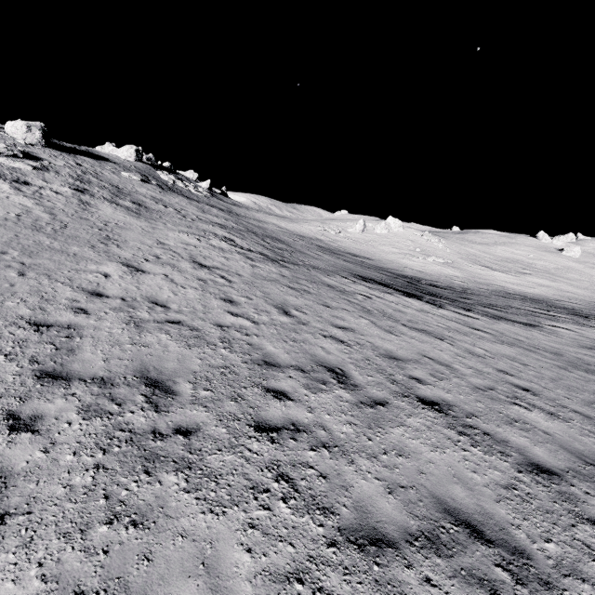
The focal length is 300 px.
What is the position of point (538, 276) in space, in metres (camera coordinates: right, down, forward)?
(38.22, -3.31, 47.12)

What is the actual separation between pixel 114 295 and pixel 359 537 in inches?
349

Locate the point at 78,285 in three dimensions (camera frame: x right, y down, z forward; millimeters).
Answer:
(-6744, -358, 9164)

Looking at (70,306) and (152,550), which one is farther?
(70,306)

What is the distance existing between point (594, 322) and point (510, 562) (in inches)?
1140

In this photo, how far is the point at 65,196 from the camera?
19.9 metres

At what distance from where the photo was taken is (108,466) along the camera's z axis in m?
4.01

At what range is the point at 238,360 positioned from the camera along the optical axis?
281 inches

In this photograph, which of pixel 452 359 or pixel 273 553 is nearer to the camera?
pixel 273 553

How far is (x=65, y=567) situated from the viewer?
2.94 m

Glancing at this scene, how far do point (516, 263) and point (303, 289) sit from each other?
180ft

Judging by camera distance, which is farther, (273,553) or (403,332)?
(403,332)

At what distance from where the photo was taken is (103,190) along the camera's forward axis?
2469 centimetres

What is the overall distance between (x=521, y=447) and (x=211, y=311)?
8509 mm

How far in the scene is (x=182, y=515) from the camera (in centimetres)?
361

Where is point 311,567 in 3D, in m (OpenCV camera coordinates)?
(0.16, 3.05, 3.36)

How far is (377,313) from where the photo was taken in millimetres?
13297

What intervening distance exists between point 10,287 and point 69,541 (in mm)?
7882

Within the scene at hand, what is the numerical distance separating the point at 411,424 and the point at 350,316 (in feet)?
20.3

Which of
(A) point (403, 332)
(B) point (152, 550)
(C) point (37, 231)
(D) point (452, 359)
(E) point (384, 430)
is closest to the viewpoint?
(B) point (152, 550)

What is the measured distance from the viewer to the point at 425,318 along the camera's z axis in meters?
14.4

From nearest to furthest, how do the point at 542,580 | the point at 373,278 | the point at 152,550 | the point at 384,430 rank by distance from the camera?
the point at 152,550 < the point at 542,580 < the point at 384,430 < the point at 373,278

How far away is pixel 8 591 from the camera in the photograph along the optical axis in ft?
8.87
